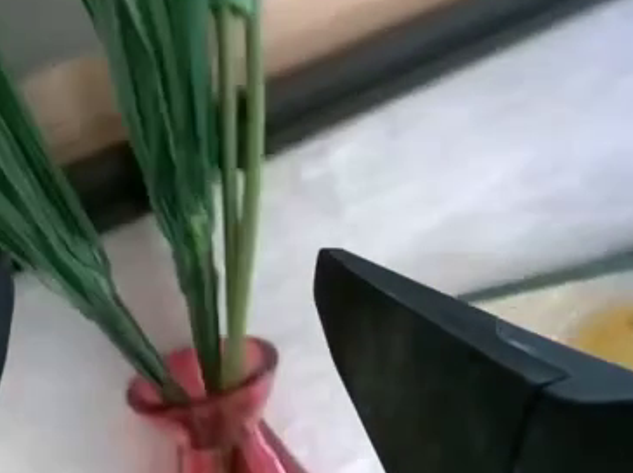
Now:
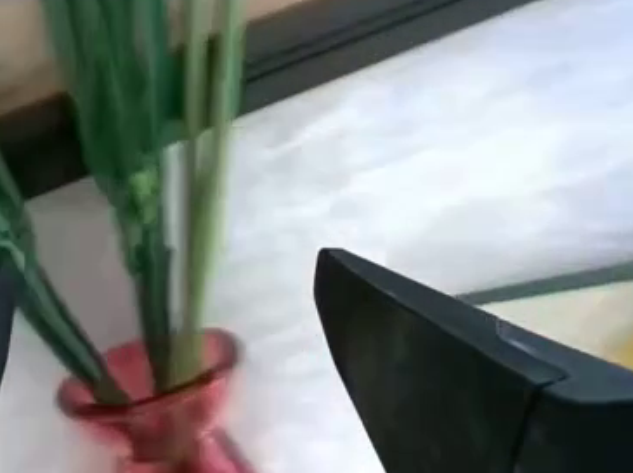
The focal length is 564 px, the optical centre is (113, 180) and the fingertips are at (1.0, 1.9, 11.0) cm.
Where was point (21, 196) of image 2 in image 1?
[95, 231]
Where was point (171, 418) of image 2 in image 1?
[221, 413]
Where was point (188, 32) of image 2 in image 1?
[223, 88]
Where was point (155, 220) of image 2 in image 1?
[205, 248]
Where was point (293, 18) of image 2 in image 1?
[301, 72]
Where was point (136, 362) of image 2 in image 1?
[191, 366]
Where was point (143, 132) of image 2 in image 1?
[190, 177]
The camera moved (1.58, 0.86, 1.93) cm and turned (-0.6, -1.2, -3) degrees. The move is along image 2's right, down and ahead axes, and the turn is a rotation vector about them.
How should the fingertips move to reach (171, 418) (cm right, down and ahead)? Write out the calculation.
In image 1: (221, 413)
Lens distortion: small
Without the rotation = (221, 413) rotated by (0.6, 1.2, 3) degrees = (221, 413)
Parallax in x = 221 − 171 = 50 px
Pixels from centre = 221 − 113 = 108 px
Depth = (focal length × move right − pixels from centre × move ahead) ÷ parallax = (564 × 1.58 − 108 × 1.93) ÷ 50 = (891.12 − 208.44) ÷ 50 = 682.68 ÷ 50 = 13.7 cm
Right of the camera = (x − centre x) × depth ÷ focal length = (171 − 113) × 13.7 ÷ 564 = 1.4 cm
Down from the camera = (y − centre y) × depth ÷ focal length = (418 − 180) × 13.7 ÷ 564 = 5.8 cm
From the fingertips = (right, down, depth) − fingertips = (1.4, 5.8, 13.7) − (1.0, 1.9, 11.0) = (0.4, 3.9, 2.7) cm
Between the fingers? no
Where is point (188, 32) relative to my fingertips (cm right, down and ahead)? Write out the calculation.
In image 1: (223, 88)
Lens distortion: small
Without the rotation = (223, 88) rotated by (0.6, 1.2, 3) degrees = (240, 88)
Parallax in y = 88 − 32 = 56 px
Pixels from centre = 88 − 180 = -92 px
Depth = (focal length × move down − pixels from centre × move ahead) ÷ parallax = (564 × 0.86 − (-92) × 1.93) ÷ 56 = (485.04 − (-177.56)) ÷ 56 = 662.6 ÷ 56 = 11.8 cm
Right of the camera = (x − centre x) × depth ÷ focal length = (188 − 113) × 11.8 ÷ 564 = 1.6 cm
Down from the camera = (y − centre y) × depth ÷ focal length = (32 − 180) × 11.8 ÷ 564 = -3.1 cm
From the fingertips = (right, down, depth) − fingertips = (1.6, -3.1, 11.8) − (1.0, 1.9, 11.0) = (0.6, -5.0, 0.8) cm
Between the fingers? no
